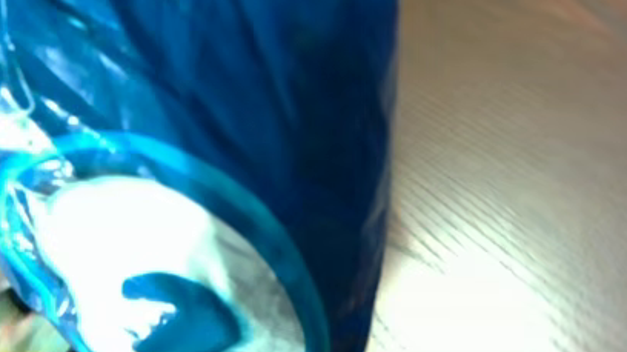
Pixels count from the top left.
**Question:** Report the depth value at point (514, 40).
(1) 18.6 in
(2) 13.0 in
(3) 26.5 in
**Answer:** (2)

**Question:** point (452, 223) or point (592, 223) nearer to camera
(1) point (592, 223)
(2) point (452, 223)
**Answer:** (1)

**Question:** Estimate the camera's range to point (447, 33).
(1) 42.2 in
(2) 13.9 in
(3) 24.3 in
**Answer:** (2)

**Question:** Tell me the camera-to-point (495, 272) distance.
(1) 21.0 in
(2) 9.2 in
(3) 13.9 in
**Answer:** (3)

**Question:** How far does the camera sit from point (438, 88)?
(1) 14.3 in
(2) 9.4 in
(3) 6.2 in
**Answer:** (1)

